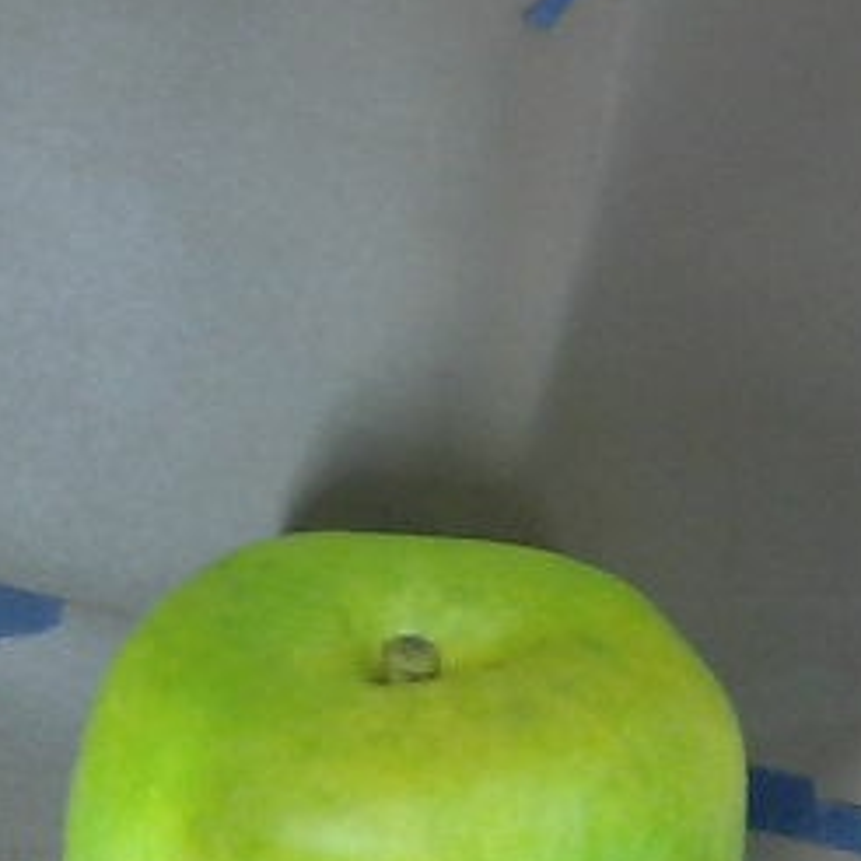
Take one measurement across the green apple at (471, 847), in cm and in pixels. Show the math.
True span ≈ 7.7 cm
Endpoints: (64, 847), (743, 847)
Apparent span = 743 − 64 = 679 px
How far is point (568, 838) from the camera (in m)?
0.168
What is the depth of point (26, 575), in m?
0.235
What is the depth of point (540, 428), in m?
0.219
